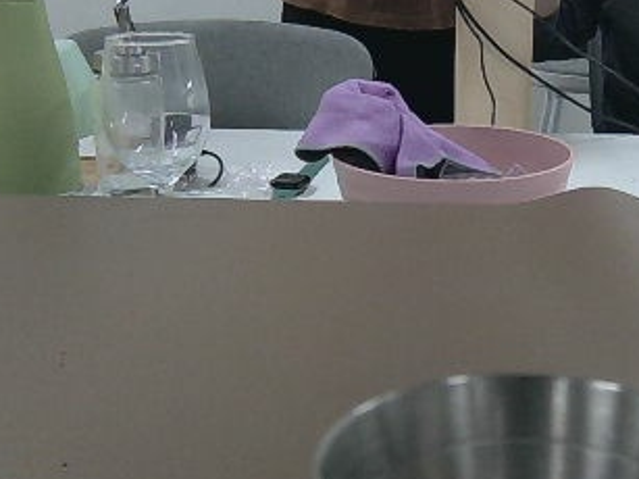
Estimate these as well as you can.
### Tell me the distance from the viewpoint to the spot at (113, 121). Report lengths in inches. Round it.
29in

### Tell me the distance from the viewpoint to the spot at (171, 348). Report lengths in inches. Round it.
17in

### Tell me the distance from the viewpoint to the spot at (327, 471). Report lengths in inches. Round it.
7in

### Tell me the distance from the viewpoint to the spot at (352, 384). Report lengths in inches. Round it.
15in

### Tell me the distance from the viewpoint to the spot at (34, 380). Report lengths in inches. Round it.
16in

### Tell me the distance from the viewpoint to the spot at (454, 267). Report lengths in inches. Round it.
20in

